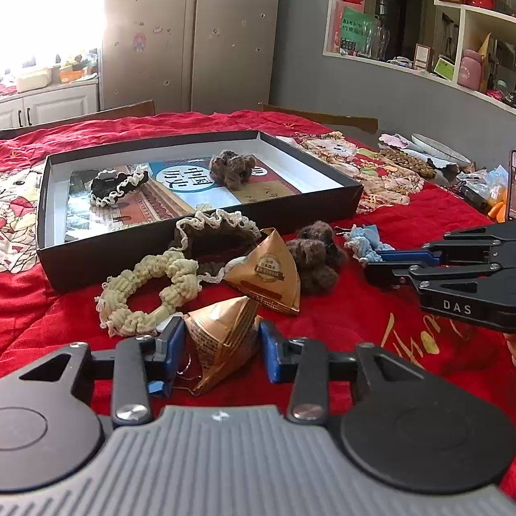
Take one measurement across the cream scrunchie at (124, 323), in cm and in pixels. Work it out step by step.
Real size: about 7.3 cm
Opposite edges: (100, 323), (197, 268)
Apparent size = sqrt((197 - 100)^2 + (323 - 268)^2) = 112 px
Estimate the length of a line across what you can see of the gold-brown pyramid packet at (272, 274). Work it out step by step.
Real size: about 4.6 cm
Opposite edges: (249, 254), (299, 297)
Apparent size = sqrt((299 - 249)^2 + (297 - 254)^2) = 66 px
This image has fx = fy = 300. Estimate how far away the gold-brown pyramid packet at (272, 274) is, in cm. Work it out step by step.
Distance from the camera = focal length * real size / apparent size = 300 * 4.6 / 66 = 20.9 cm
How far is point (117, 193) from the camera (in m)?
0.282
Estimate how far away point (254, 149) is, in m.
0.450
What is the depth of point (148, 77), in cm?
124.6
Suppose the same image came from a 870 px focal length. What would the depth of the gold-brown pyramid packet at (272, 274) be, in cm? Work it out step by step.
Distance from the camera = focal length * real size / apparent size = 870 * 4.6 / 66 = 60.6 cm
